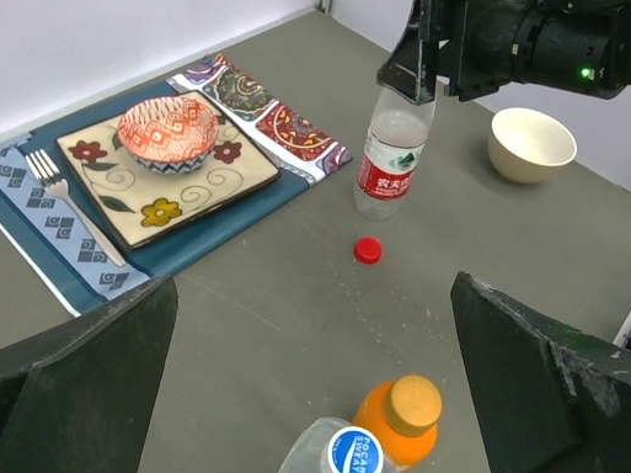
**Suppose a drawer is sized exactly for the white bowl at (530, 144). Could the placemat at (38, 223) go in it?**
no

**Could a hand that only just wraps around the placemat at (38, 223) manage to wrap around the white bowl at (530, 144)?**
yes

